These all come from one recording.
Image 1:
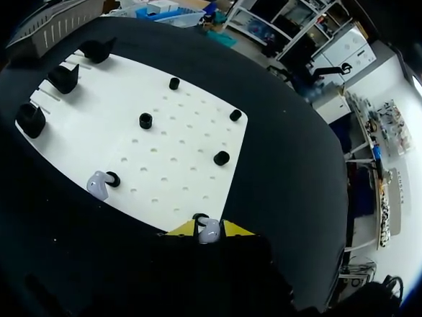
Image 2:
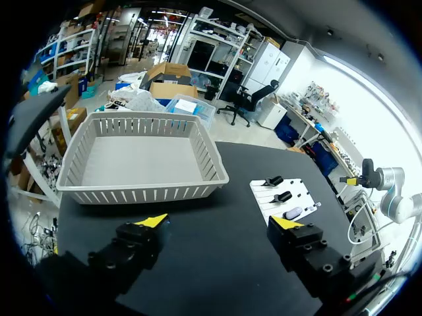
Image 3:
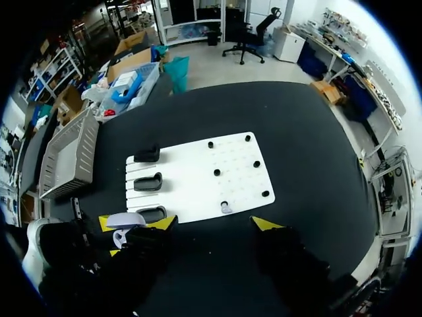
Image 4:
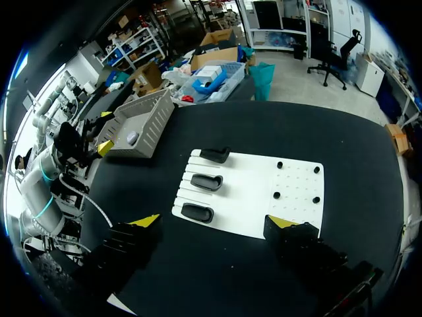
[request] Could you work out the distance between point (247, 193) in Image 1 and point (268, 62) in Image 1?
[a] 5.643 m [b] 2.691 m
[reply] [b]
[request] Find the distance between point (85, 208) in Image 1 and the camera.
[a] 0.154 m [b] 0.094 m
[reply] [b]
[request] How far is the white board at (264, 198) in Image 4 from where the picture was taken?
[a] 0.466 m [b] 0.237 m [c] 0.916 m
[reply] [b]
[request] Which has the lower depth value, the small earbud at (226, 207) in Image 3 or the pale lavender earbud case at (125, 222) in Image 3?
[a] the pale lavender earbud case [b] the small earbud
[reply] [a]
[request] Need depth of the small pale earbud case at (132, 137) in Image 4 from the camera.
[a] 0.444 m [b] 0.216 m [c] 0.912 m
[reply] [a]
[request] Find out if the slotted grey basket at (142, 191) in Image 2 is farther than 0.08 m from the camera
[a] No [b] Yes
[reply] [b]
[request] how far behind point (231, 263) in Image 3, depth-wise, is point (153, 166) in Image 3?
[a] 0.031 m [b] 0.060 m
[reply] [b]
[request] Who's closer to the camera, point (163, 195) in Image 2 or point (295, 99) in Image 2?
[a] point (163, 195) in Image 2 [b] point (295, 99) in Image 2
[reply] [a]
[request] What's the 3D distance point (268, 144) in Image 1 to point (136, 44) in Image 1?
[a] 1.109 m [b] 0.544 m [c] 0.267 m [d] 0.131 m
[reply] [c]
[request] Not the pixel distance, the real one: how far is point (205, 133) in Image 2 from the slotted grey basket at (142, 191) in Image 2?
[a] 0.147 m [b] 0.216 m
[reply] [b]
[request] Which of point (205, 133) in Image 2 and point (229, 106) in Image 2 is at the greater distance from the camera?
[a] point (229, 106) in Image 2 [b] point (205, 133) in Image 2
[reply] [a]
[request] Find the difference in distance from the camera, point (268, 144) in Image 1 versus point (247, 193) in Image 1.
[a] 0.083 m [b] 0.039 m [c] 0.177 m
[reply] [b]
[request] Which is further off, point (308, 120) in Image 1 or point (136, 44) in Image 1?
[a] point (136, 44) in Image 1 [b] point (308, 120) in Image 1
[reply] [b]
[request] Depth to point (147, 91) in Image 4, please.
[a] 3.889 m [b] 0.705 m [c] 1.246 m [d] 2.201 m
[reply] [d]
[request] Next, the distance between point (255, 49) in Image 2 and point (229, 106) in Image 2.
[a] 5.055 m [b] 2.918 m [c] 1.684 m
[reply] [c]
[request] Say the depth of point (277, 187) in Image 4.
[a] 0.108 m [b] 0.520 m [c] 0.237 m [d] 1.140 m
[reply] [c]
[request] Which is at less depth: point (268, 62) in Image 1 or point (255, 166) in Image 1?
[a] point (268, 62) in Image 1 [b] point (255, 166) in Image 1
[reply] [b]
